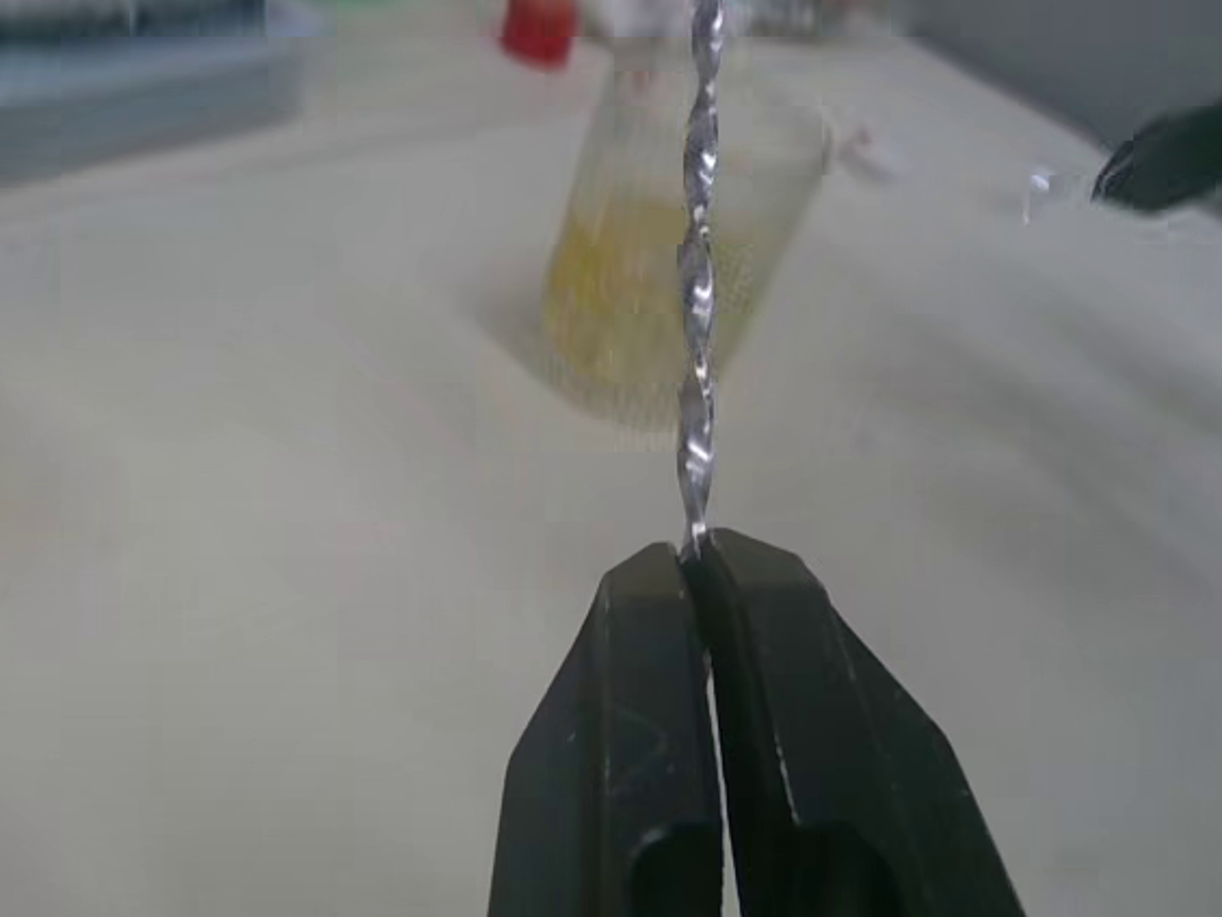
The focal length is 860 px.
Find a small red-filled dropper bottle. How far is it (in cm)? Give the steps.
Position in the image: (539, 22)
Edge pixels: (507, 11), (576, 20)
Size in the image = sqrt((576 - 507)^2 + (20 - 11)^2) = 70 px
Actual size ≈ 3.6 cm
Distance from the camera = focal length * actual size / size in the image = 860 * 3.6 / 70 = 44.2 cm
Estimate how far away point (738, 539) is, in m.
0.09
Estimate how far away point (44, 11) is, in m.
0.27
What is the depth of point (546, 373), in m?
0.30
